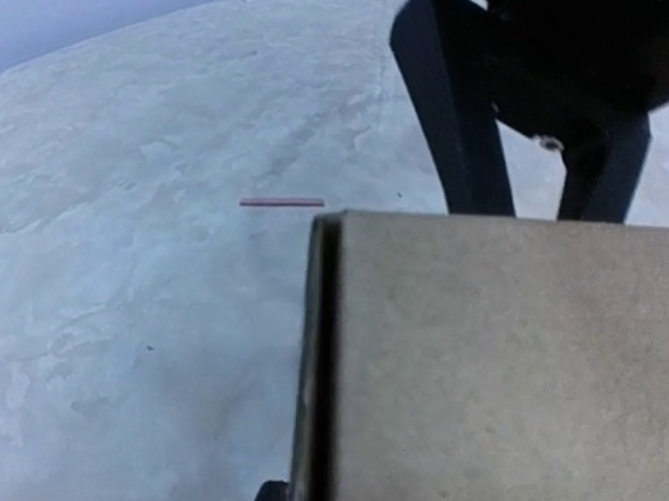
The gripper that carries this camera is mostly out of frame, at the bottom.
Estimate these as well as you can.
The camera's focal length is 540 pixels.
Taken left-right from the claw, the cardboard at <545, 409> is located 1.9 cm right.
